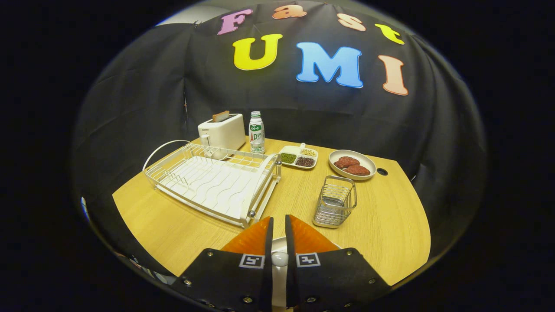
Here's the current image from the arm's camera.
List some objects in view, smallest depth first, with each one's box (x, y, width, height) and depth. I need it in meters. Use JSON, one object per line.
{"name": "metal wire basket", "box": [313, 176, 44, 52], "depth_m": 0.336}
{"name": "white dish rack", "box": [143, 140, 138, 88], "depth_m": 0.387}
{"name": "brown meat patty", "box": [344, 165, 26, 11], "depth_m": 0.469}
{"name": "brown meat patty", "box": [334, 156, 26, 13], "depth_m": 0.517}
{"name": "bread slice", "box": [212, 110, 17, 12], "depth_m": 0.520}
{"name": "white toaster", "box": [198, 114, 48, 45], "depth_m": 0.525}
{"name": "white divided plate", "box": [329, 150, 47, 31], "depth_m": 0.527}
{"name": "white plastic bottle", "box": [249, 111, 16, 43], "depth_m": 0.536}
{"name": "white divided plate", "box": [279, 143, 39, 26], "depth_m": 0.612}

